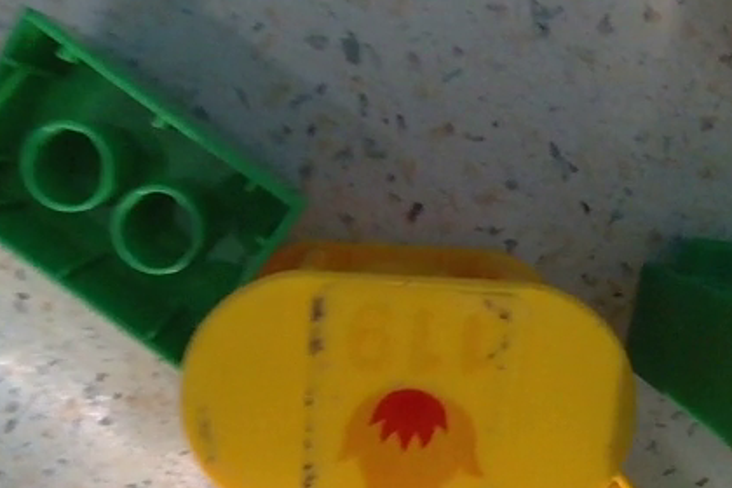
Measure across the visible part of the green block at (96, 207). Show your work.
Physical span: about 3.1 cm
Opposite edges: (49, 276), (169, 103)
Span in pixels = sqrt((169 - 49)^2 + (276 - 103)^2) = 211 px
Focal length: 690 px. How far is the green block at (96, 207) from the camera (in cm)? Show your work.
Distance from the camera = focal length * physical span / span in pixels = 690 * 3.1 / 211 = 10.1 cm
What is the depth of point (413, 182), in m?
0.119
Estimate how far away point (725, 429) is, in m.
0.090
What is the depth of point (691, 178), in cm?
11.6
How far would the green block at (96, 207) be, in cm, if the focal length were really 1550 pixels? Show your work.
Distance from the camera = focal length * physical span / span in pixels = 1550 * 3.1 / 211 = 22.8 cm
